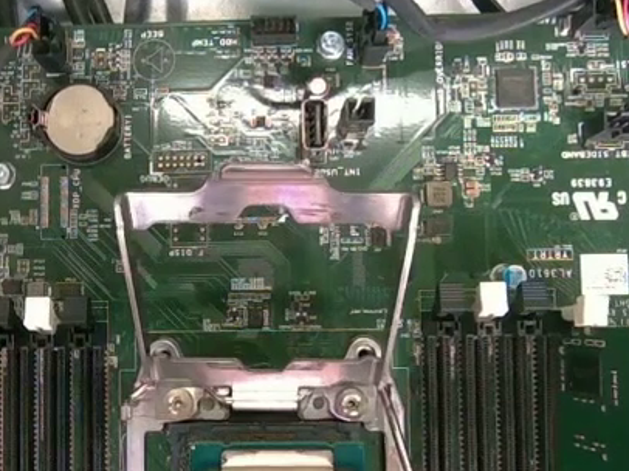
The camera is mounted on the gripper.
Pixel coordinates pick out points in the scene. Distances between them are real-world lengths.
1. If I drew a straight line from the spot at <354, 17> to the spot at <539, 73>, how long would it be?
55 mm
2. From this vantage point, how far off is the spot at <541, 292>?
160 mm
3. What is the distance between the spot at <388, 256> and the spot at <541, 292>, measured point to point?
40 mm
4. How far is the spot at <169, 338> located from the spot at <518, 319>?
93 mm
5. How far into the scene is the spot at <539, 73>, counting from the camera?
185 mm
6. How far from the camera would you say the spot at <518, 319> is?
166 mm
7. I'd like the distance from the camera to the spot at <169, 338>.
166 mm
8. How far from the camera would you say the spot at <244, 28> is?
180 mm
